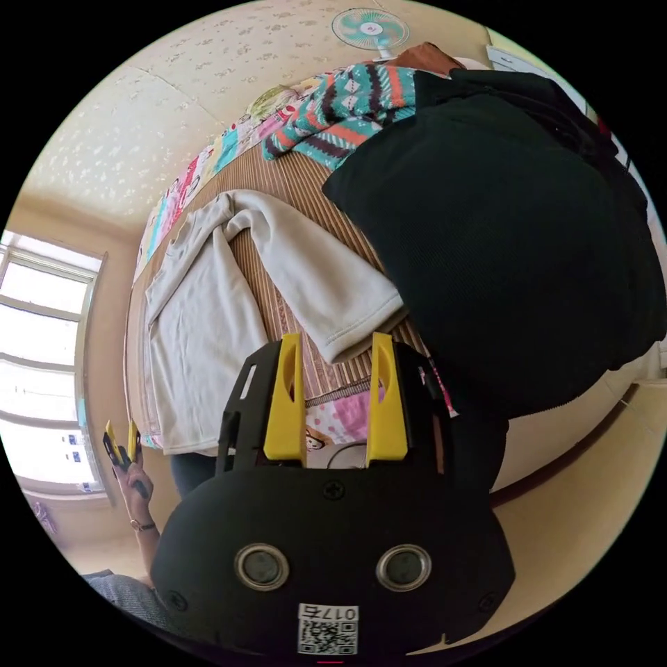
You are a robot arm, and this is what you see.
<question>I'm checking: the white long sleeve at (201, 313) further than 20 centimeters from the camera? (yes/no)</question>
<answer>yes</answer>
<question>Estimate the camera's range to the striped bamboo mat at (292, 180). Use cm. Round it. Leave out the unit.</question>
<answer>37</answer>
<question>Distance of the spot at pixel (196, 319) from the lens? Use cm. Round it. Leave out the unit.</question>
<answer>41</answer>
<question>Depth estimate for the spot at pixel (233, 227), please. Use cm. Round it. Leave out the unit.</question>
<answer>41</answer>
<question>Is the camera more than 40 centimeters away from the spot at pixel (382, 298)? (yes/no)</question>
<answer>no</answer>
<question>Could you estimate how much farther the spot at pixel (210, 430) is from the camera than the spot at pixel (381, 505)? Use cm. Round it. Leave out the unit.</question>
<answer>30</answer>
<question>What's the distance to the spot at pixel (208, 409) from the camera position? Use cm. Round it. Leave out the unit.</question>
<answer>35</answer>
